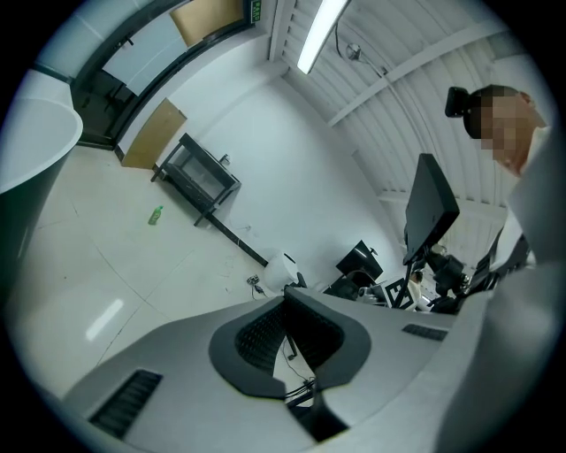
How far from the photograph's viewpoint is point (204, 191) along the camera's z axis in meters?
1.842

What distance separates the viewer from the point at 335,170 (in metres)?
2.173

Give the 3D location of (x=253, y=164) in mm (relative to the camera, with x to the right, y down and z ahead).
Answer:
(-481, -965, 1941)

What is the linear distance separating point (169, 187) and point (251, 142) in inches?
58.07

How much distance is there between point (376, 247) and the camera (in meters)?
2.808

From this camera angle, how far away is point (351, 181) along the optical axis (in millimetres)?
2278

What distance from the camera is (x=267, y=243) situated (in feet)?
7.628

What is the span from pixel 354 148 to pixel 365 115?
713 millimetres

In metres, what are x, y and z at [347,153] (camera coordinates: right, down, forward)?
(1.140, -1.318, 2.120)

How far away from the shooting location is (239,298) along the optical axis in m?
1.285

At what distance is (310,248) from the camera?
2492 millimetres

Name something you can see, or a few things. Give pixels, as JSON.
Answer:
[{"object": "bottle", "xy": [156, 215]}]

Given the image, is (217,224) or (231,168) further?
(217,224)

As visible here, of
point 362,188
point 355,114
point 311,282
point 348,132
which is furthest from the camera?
point 311,282

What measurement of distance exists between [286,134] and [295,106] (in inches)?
22.00

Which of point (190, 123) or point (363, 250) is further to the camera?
point (363, 250)

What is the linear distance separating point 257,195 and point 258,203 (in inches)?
4.52

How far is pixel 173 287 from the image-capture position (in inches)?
30.84
